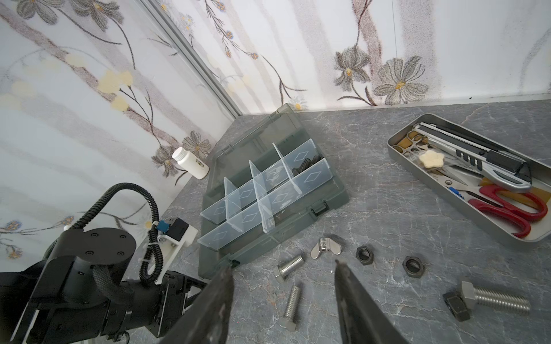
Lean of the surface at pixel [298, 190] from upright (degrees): 0
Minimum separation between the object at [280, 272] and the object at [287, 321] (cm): 1.9
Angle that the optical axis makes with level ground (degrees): 40
